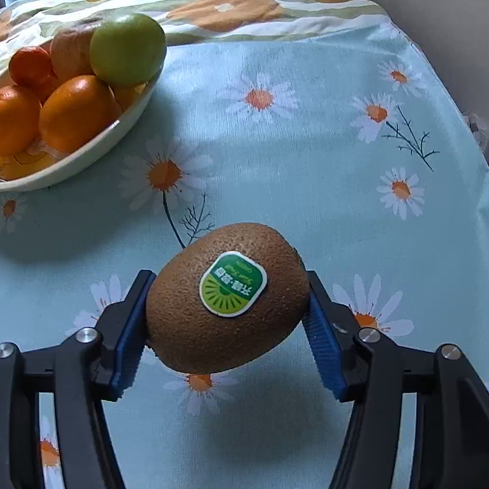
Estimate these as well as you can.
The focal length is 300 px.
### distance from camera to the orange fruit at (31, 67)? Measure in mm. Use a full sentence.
Looking through the camera, the orange fruit at (31, 67) is about 180 mm away.

